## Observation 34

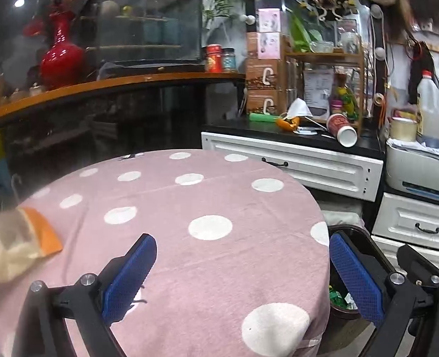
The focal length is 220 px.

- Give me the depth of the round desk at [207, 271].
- approx. 25.8 cm
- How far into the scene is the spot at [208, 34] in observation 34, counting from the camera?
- approx. 124.2 cm
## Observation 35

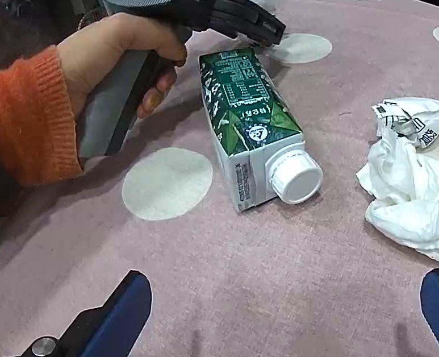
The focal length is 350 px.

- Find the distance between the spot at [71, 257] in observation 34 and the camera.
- approx. 27.0 cm
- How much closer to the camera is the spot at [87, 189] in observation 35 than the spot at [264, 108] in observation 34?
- 78.3 cm
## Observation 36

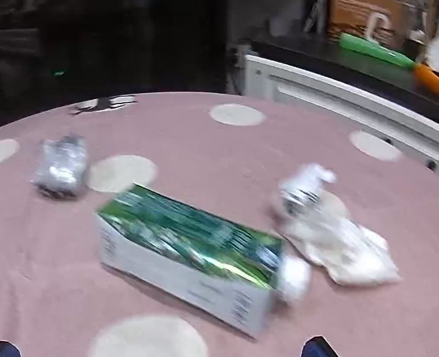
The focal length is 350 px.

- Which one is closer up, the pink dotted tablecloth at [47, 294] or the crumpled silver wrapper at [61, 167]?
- the pink dotted tablecloth
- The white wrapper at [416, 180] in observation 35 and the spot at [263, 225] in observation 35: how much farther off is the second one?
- approx. 3.3 cm
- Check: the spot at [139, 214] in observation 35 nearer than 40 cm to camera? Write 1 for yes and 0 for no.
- 1
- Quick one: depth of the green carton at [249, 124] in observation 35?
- approx. 18.8 cm
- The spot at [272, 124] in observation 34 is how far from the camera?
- approx. 94.1 cm
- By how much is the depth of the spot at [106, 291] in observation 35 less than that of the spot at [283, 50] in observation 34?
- 55.9 cm
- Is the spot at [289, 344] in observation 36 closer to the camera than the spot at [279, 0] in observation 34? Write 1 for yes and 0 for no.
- 1
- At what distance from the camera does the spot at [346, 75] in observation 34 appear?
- approx. 81.5 cm
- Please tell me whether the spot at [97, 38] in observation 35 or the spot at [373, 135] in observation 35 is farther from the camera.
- the spot at [373, 135] in observation 35
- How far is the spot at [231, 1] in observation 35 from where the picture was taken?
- approx. 20.9 cm
